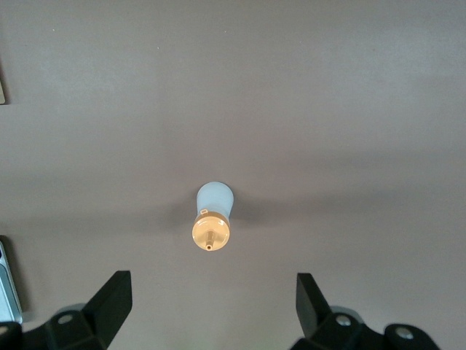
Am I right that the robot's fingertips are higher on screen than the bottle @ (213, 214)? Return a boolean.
false
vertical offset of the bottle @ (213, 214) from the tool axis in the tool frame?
down 2.2 cm
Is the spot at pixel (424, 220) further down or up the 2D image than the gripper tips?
up
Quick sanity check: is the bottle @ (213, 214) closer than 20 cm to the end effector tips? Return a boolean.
false
